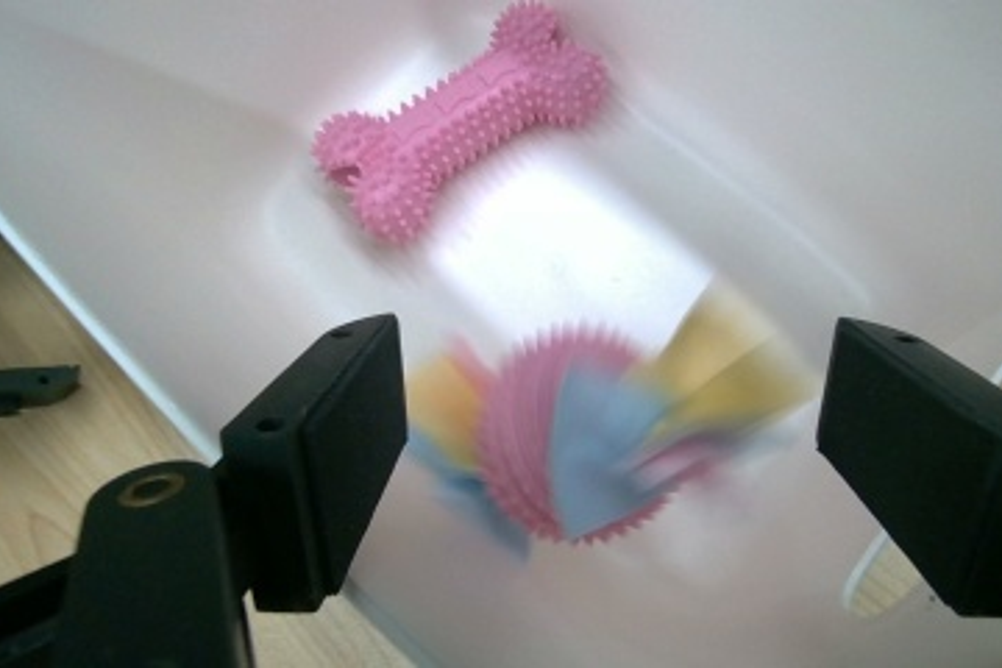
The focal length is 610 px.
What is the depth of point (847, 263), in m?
0.23
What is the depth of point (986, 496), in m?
0.07
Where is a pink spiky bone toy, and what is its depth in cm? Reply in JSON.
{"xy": [455, 115], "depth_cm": 23.3}
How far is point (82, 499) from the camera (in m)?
0.23
